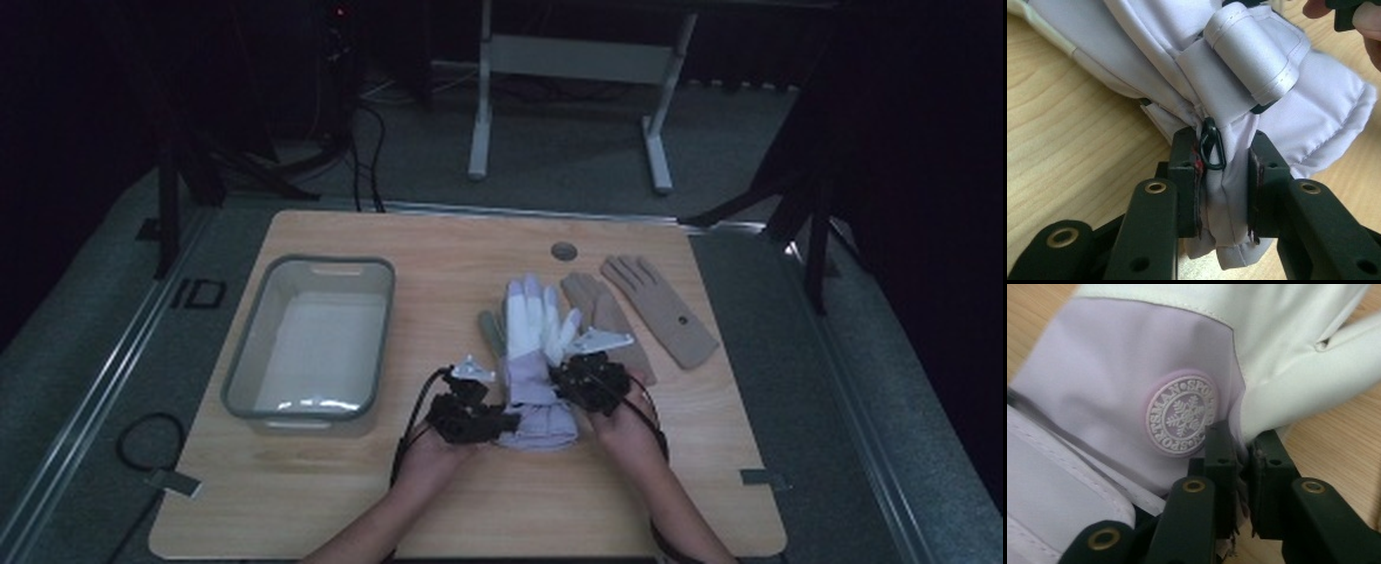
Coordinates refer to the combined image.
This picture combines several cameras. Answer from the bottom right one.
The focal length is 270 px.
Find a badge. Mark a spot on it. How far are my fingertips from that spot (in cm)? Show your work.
Where the fingertips would meet: pixel (1232, 448), depth ≈ 11.2 cm
Badge: pixel (1180, 415), depth ≈ 8.3 cm
Forward = object depth - fingertip depth = 8.3 - 11.2 = -2.9 cm
Right of the fingertips ≈ -1.8 cm
Down from the fingertips ≈ -1.2 cm
Total distance = √(forward² + right² + down²) = √((-2.9)² + (-1.8)² + (-1.2)²) = 3.6 cm
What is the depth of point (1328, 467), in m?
0.145
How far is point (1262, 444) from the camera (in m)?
0.087
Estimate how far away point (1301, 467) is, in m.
0.145
